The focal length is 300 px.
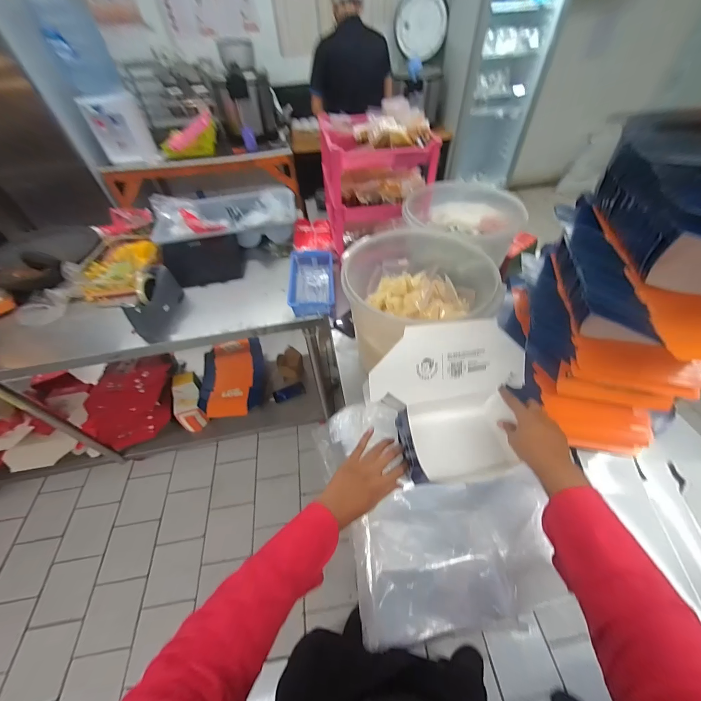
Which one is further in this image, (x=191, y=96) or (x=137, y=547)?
(x=191, y=96)

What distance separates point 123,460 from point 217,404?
467mm

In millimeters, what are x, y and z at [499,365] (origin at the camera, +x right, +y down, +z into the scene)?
(254, 25, 509)

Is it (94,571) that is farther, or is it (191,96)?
(191,96)

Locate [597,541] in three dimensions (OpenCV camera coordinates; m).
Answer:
(0.261, 0.201, 0.314)

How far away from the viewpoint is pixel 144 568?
1135mm

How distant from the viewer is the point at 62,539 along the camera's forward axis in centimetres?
117.6

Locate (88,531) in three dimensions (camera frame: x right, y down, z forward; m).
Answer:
(-1.056, 0.730, 1.200)

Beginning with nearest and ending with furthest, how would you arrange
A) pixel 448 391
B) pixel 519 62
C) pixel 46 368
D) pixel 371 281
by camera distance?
1. pixel 448 391
2. pixel 371 281
3. pixel 46 368
4. pixel 519 62

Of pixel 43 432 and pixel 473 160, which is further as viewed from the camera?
pixel 473 160

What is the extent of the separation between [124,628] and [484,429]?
1.398 metres

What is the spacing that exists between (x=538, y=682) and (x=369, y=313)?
126.2 cm

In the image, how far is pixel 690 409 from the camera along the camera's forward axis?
4.464 ft

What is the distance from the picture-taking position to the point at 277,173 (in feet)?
6.368

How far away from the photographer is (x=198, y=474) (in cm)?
132.8

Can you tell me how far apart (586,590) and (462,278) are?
583 mm

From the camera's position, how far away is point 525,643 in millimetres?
963

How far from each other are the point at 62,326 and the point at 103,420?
0.434m

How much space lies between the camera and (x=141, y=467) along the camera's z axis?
1.338 m

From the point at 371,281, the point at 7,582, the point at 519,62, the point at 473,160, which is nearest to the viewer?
the point at 371,281

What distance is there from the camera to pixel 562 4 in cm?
153.1

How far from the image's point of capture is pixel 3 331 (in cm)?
90.0

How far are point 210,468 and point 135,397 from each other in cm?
44.5
